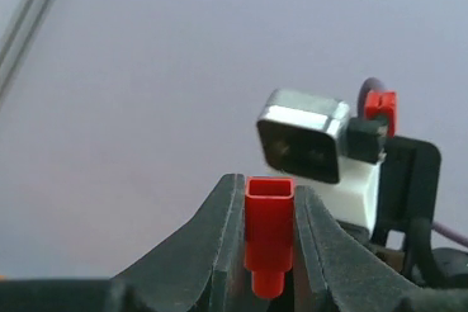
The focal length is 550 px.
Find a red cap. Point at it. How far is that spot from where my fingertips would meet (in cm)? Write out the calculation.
Where the fingertips would meet: pixel (269, 196), depth: about 14.9 cm
Red cap: pixel (268, 193), depth: about 13.7 cm
Ahead = object depth - fingertip depth = 13.7 - 14.9 = -1.2 cm
Right of the fingertips: about 0.0 cm
Down from the fingertips: about -0.2 cm
Total distance = sqrt(ahead^2 + right^2 + down^2) = sqrt((-1.2)^2 + 0.0^2 + (-0.2)^2) = 1.2 cm
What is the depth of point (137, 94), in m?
0.772
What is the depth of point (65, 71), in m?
0.797
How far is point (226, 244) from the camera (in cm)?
9.8
